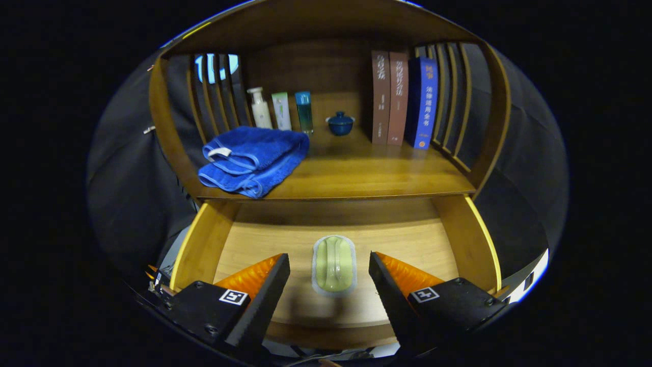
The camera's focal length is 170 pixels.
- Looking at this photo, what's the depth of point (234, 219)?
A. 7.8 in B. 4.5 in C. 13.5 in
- C
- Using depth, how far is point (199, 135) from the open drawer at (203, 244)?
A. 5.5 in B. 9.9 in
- B
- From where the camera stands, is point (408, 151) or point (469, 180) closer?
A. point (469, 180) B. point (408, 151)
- A
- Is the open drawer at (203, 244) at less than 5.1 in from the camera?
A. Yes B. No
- B
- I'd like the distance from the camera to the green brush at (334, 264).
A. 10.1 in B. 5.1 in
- A
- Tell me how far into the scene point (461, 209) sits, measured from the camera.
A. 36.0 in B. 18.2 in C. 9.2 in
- C
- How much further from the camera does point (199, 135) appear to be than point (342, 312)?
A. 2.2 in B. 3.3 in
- A
